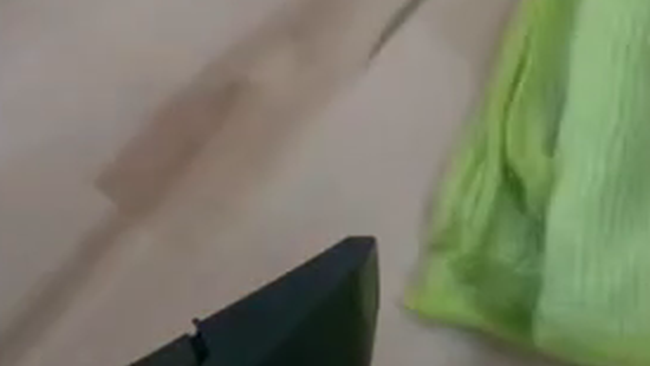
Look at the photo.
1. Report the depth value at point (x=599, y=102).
123 millimeters
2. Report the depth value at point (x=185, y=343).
79 millimeters
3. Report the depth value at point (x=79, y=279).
143 millimeters
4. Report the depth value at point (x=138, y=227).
145 millimeters
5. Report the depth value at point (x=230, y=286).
144 millimeters
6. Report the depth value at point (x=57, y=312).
142 millimeters
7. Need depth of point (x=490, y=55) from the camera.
155 millimeters
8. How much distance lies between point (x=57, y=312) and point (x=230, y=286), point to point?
28 millimeters
